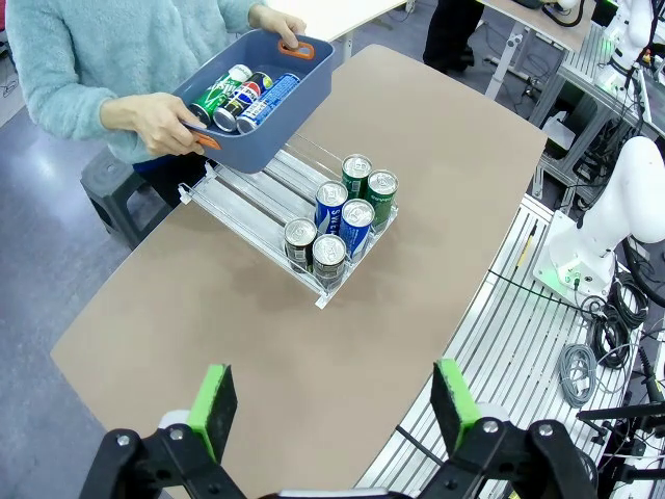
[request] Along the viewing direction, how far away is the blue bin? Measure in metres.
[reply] 0.662 meters or so.
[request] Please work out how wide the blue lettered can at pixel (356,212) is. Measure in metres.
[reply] Around 0.049 meters, I'd say.
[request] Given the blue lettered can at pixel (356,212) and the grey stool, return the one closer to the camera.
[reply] It's the blue lettered can.
